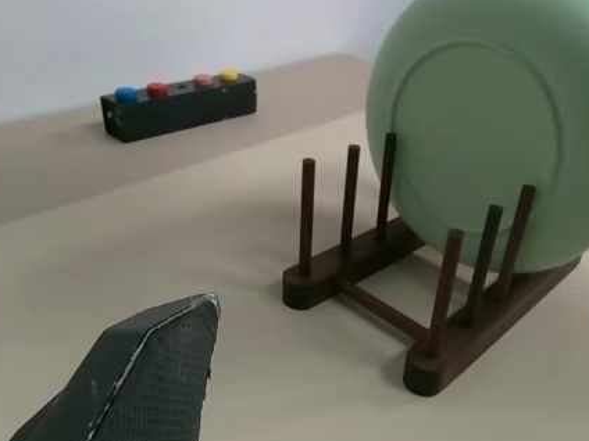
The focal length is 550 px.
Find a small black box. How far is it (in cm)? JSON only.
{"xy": [179, 103], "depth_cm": 58.5}
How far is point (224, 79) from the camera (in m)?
0.62
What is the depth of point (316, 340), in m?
0.33
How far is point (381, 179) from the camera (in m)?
0.39
